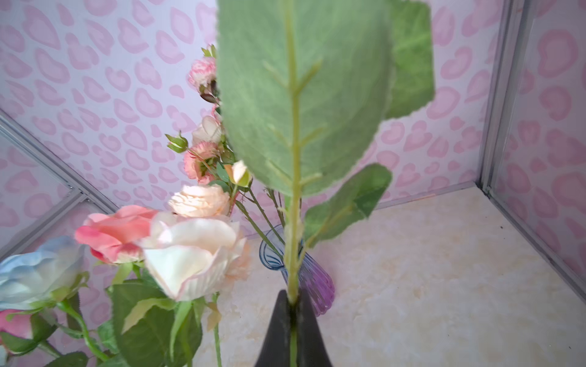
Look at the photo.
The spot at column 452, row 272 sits 45 centimetres from the camera.
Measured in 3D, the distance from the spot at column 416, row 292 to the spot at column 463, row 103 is 42 centimetres.
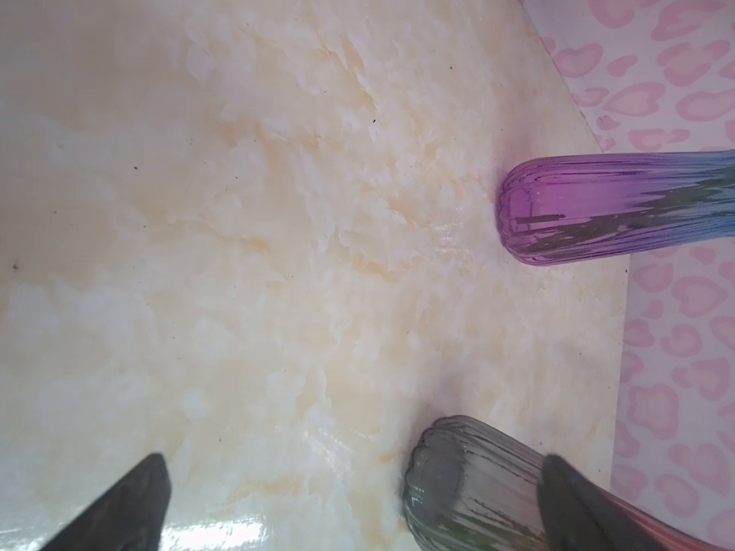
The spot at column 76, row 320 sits 15 centimetres from the camera.
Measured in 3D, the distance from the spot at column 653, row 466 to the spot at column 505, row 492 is 63 centimetres.
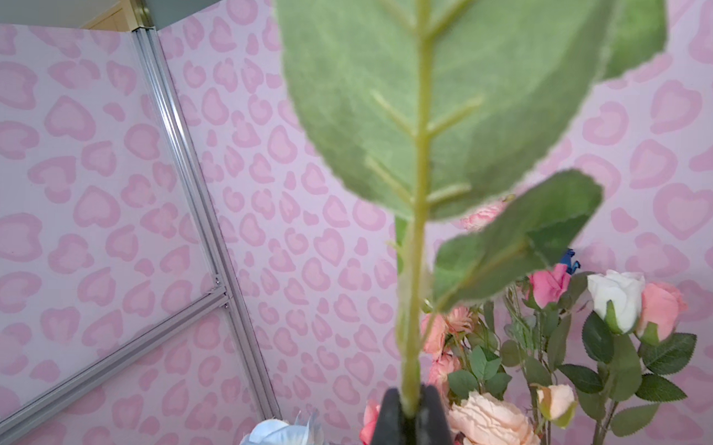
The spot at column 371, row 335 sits 80 centimetres from the camera.
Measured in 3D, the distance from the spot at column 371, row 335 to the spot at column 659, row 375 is 52 centimetres.
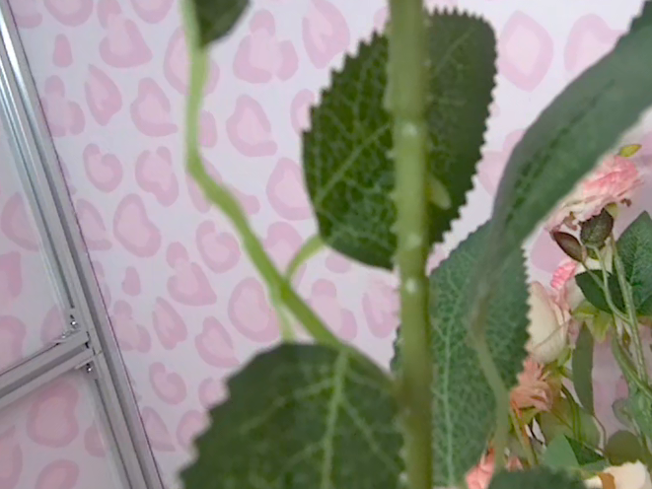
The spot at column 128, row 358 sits 90 centimetres from the camera.
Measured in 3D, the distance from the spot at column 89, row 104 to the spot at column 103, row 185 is 9 centimetres.
